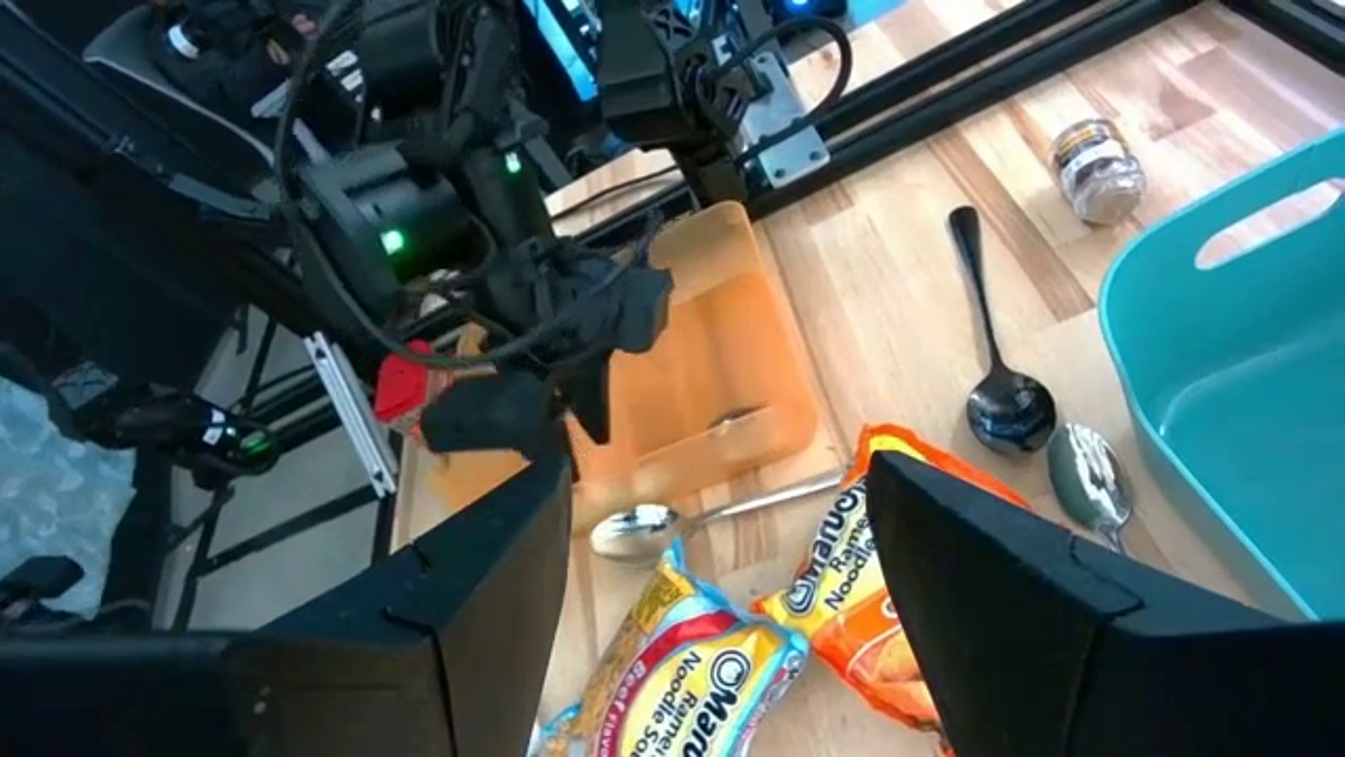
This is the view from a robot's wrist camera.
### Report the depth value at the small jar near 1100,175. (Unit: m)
0.401 meters

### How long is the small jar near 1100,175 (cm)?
6.5 centimeters

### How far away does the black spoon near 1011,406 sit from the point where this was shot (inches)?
14.6 inches

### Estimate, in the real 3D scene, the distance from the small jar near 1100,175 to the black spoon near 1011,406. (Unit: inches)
6.1 inches

